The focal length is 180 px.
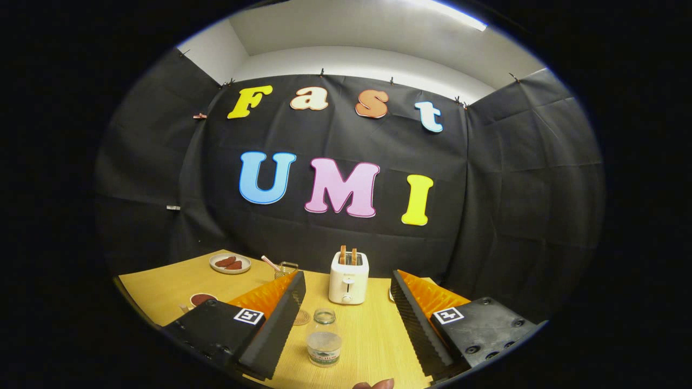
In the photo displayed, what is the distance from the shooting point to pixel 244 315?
55mm

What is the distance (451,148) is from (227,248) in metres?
1.494

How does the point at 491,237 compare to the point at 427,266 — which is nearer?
the point at 491,237

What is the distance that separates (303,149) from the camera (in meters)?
0.838

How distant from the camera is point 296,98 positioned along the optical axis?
0.852m

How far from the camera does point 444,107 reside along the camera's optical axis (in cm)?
89.2

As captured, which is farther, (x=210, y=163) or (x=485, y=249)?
(x=210, y=163)

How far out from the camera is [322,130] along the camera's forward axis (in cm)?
84.8

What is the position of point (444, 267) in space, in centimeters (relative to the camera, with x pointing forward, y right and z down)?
(86.9, 54.4, 44.0)

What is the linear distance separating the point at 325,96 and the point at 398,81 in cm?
52.3

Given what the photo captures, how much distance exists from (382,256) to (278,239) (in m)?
0.530

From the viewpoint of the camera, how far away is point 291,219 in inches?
32.21

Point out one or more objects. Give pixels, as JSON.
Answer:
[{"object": "light wooden table", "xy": [373, 335]}]

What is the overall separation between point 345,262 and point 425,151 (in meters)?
0.763

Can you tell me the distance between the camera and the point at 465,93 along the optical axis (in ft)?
3.044

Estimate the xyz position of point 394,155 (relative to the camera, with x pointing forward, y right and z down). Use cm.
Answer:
(86.0, 22.1, -26.8)

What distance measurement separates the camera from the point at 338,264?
1.694 ft

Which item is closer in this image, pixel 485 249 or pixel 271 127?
pixel 485 249
